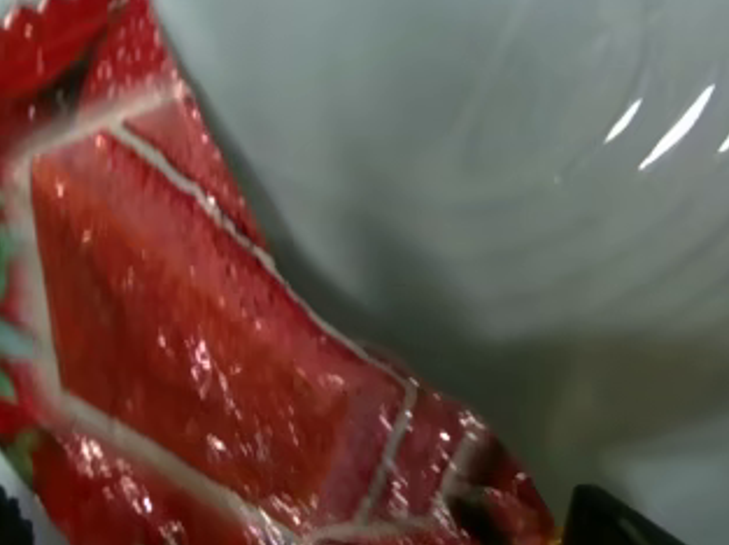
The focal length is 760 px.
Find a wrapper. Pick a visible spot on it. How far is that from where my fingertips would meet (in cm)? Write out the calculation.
Where the fingertips would meet: pixel (286, 526), depth: about 9.5 cm
Wrapper: pixel (306, 522), depth: about 8.1 cm
Ahead = object depth - fingertip depth = 8.1 - 9.5 = -1.4 cm
Right of the fingertips: about 0.2 cm
Down from the fingertips: about -0.5 cm
Distance = sqrt(ahead^2 + right^2 + down^2) = sqrt((-1.4)^2 + 0.2^2 + (-0.5)^2) = 1.5 cm
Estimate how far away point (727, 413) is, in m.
0.10
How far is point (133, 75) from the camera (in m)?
0.07
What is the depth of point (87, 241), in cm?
7.0
